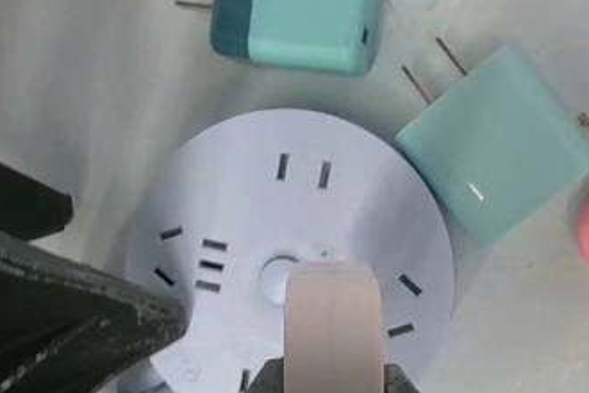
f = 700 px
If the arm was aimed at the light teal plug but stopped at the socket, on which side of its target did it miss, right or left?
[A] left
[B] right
[A]
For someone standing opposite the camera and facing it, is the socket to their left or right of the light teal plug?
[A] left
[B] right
[B]
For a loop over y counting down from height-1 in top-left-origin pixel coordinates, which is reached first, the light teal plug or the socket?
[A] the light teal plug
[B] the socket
[B]
